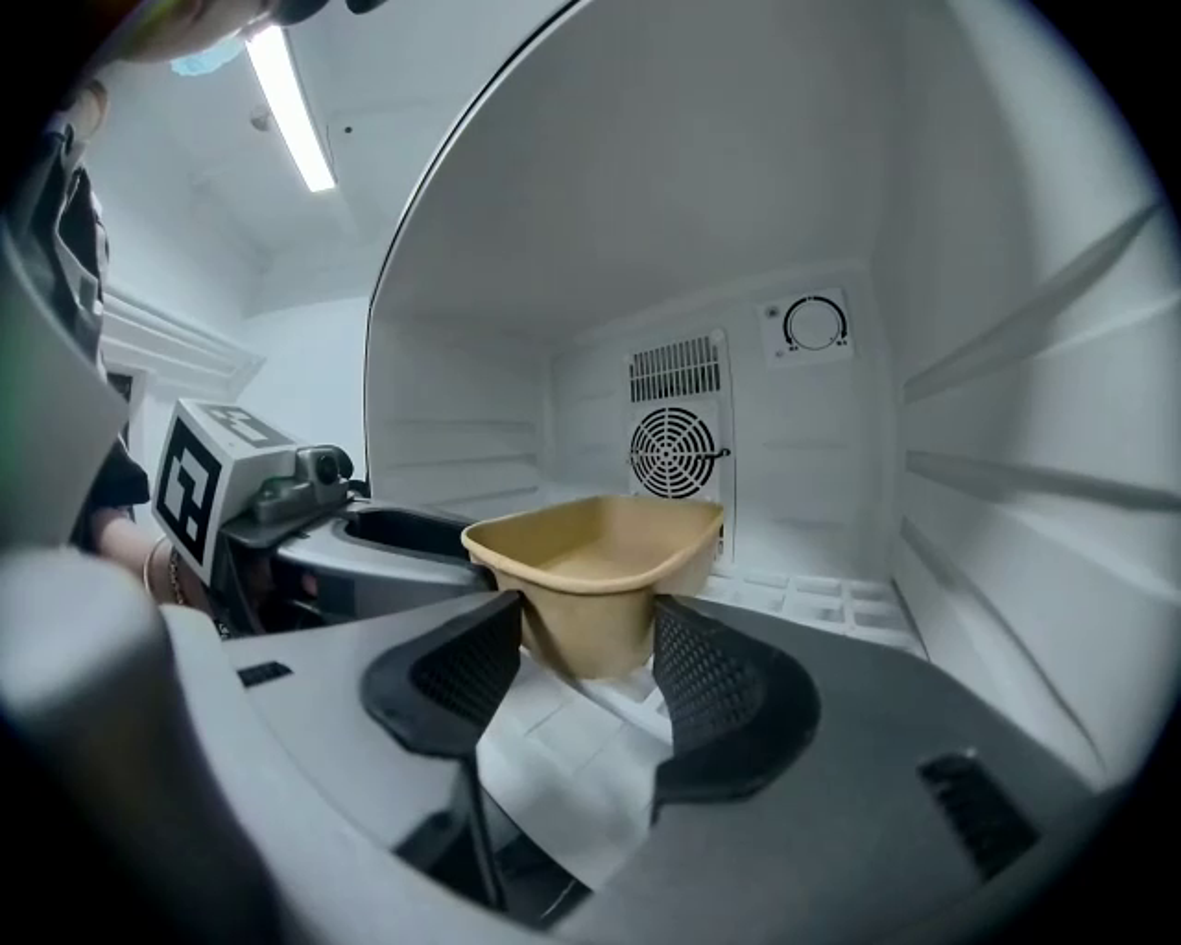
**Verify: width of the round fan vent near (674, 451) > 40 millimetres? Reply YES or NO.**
YES

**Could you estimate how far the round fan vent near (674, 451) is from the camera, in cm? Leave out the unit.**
23.7

